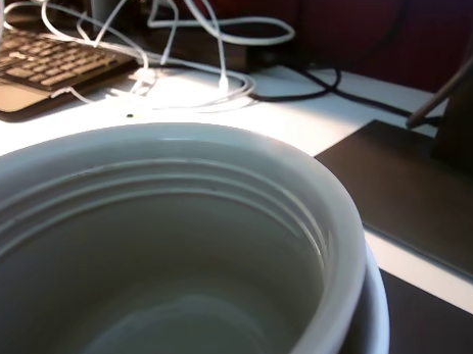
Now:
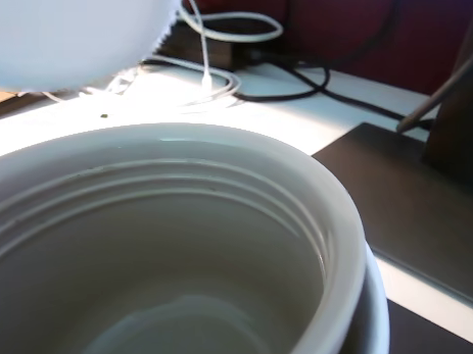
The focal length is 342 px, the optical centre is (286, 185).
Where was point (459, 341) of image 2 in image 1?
[465, 315]
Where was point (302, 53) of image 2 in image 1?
[314, 55]
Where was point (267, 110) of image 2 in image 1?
[280, 110]
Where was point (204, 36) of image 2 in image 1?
[221, 40]
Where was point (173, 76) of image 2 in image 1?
[191, 78]
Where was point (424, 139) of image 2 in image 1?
[433, 135]
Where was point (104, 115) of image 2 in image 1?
[130, 115]
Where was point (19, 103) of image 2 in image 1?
[52, 104]
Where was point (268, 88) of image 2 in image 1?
[281, 88]
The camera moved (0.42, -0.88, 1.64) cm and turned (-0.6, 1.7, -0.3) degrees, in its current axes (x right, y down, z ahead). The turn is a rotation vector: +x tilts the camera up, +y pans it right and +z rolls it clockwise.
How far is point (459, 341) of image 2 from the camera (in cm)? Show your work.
In image 1: (465, 315)
Lens distortion: small
Without the rotation = (465, 315) rotated by (0.6, -1.7, 0.3) degrees = (451, 310)
Disparity in y = 310 - 341 = -31 px
Pixels from centre = 310 - 185 = 125 px
Depth = (focal length * move down - pixels from centre * move ahead) / disparity = (342 * (-0.88) - 125 * 1.64) / (-31) = (-300.96 - 205) / (-31) = -505.96 / (-31) = 16.3 cm
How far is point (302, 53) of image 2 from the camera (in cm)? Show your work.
In image 1: (314, 55)
Lens distortion: small
Without the rotation = (314, 55) rotated by (0.6, -1.7, 0.3) degrees = (305, 51)
Disparity in x = 305 - 302 = 3 px, too small to triangulate
Depth by eye ≈ 54.9 cm
